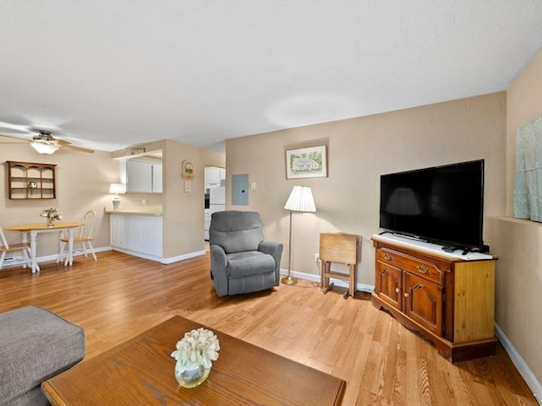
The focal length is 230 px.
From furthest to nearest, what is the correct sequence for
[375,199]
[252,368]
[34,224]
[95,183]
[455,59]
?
[95,183] > [34,224] > [375,199] > [455,59] > [252,368]

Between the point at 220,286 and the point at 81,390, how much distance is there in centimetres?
180

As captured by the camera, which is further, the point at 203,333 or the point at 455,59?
the point at 455,59

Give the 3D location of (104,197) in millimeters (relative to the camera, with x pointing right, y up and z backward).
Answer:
(-3574, 115, -5117)

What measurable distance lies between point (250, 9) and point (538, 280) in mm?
2357

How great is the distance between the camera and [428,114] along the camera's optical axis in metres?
2.50

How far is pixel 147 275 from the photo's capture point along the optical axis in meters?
3.54

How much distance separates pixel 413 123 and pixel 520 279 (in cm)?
173

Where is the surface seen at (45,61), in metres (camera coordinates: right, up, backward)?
(-1.70, 1.07, -1.79)

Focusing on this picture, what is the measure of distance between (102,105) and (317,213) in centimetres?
288

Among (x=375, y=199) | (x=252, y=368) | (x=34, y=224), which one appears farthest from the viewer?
(x=34, y=224)

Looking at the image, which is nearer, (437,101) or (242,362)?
(242,362)

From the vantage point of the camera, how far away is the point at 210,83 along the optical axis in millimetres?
2118

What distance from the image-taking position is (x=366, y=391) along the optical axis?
1424 mm

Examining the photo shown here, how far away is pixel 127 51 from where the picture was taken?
167 centimetres

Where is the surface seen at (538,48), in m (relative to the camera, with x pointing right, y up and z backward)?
(1.82, 1.05, -1.56)

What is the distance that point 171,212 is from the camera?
421cm

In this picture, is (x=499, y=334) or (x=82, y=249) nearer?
(x=499, y=334)

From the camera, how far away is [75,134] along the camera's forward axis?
3.75 meters

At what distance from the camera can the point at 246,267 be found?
2.65 metres

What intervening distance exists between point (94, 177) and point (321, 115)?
479cm

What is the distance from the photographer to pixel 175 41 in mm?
1549

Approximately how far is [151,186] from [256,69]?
14.8ft
